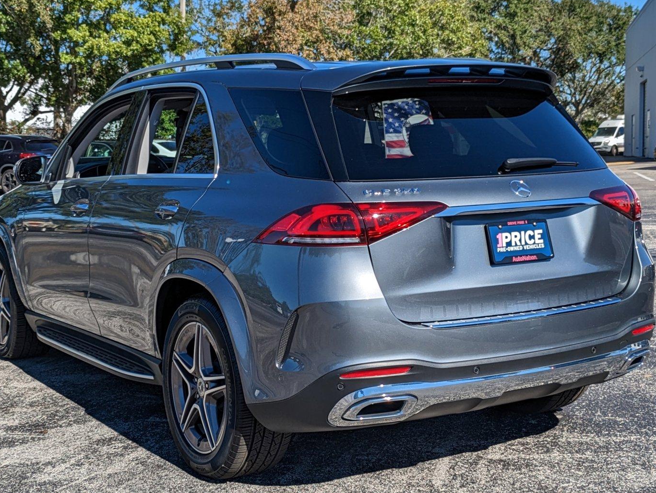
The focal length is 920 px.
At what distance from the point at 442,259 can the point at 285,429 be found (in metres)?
0.90

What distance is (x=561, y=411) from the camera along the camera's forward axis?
194 inches

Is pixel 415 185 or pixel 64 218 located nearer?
pixel 415 185

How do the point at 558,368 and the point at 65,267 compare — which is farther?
the point at 65,267

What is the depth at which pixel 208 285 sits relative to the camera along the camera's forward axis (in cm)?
379

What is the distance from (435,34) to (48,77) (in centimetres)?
1718

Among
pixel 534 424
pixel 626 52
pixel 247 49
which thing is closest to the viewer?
pixel 534 424

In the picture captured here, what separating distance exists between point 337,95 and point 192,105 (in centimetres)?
101

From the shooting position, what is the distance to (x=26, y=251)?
5.79 m

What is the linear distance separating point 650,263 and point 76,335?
124 inches

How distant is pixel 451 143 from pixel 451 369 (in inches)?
36.0

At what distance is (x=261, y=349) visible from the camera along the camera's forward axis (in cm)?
353

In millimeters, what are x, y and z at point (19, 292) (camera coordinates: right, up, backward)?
(-2022, -301, -5991)

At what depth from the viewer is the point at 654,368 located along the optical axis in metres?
5.72

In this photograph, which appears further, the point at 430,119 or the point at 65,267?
the point at 65,267

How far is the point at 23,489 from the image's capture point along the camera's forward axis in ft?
13.0

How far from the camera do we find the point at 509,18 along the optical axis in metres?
54.3

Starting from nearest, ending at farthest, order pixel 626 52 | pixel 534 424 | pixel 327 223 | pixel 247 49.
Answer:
pixel 327 223
pixel 534 424
pixel 247 49
pixel 626 52

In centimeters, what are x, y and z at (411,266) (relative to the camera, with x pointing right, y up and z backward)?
(31, -8, -344)

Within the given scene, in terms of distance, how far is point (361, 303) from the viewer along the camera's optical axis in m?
3.36

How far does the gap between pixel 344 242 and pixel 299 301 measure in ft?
0.91

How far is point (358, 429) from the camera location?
183 inches

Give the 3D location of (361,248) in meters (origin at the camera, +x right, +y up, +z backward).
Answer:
(0.12, -0.01, -3.38)
